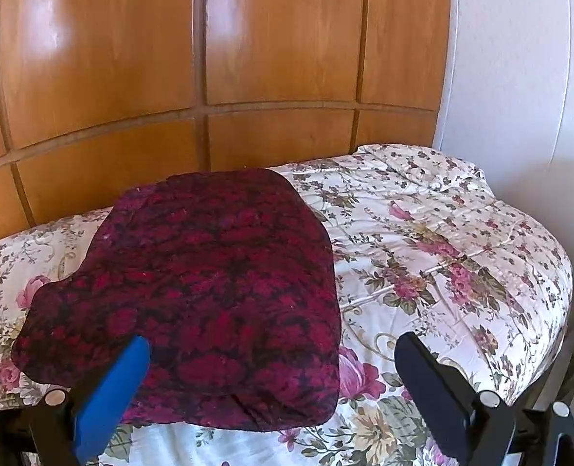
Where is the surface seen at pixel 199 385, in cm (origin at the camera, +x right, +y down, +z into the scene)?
(-4.2, 7.4, 12.8)

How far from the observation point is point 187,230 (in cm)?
20.8

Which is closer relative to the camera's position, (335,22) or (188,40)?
(188,40)

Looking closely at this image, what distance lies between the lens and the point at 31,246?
1.136 ft

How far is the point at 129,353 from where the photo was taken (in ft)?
0.282

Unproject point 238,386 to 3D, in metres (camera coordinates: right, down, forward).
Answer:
(-0.023, 0.074, 0.129)

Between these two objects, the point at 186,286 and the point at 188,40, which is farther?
the point at 188,40

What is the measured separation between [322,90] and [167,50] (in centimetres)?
35.6

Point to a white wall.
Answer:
(538, 74)

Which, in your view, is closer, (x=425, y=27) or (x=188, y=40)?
(x=188, y=40)

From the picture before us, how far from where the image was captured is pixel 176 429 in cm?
18.2

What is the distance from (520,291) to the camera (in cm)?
34.6

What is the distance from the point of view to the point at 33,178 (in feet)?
1.347

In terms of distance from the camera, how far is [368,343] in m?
0.273

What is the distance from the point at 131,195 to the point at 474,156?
3.229 feet

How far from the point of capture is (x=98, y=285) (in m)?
0.156

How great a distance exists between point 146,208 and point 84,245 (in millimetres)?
221

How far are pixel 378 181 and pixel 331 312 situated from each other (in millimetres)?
492

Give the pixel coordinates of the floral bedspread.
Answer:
(440, 258)
